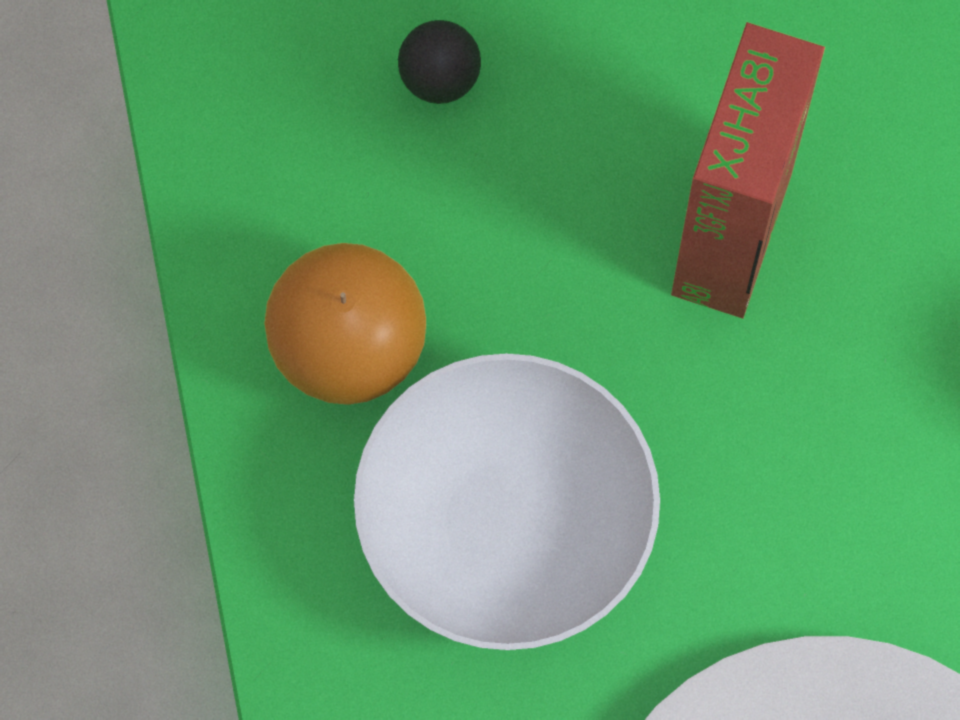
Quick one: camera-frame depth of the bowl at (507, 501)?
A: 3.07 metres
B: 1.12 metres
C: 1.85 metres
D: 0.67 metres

C

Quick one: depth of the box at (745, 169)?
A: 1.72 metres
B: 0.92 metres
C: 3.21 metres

A

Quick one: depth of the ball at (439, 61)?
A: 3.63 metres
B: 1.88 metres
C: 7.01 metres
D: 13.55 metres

B

